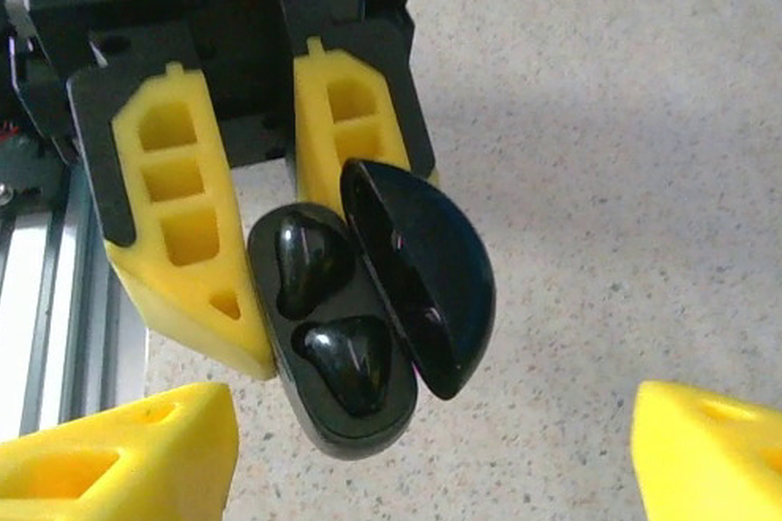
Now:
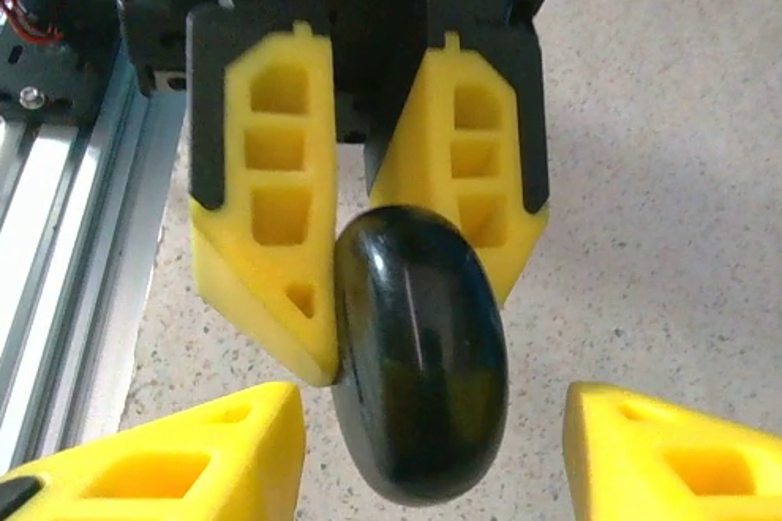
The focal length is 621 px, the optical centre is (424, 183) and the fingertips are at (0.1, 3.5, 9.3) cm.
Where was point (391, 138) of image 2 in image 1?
[295, 145]
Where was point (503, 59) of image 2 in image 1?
[367, 50]
